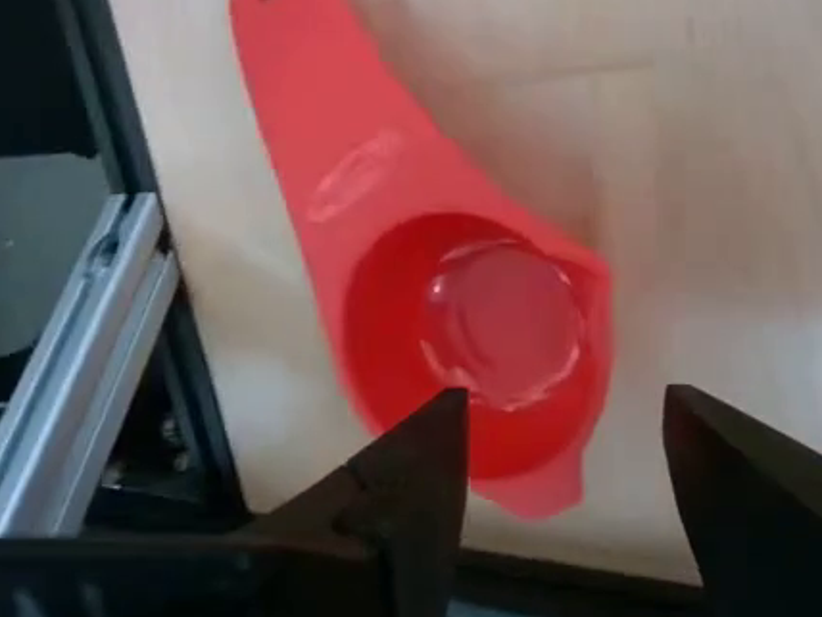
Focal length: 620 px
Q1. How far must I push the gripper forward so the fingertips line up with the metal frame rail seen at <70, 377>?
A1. 4.5 cm

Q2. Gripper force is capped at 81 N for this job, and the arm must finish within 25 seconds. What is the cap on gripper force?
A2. 81 N

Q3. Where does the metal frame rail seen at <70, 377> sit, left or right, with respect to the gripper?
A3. Left

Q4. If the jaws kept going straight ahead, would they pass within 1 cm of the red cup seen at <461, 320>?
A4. No

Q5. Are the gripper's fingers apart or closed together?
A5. Apart

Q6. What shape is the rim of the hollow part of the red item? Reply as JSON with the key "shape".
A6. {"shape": "round"}

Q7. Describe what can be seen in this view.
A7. A red cup-like item with a flat handle lies on a pale, wood-like surface. Dark gripper fingers reach in from the bottom edge. On the left there is a silver rail beside dark framing.

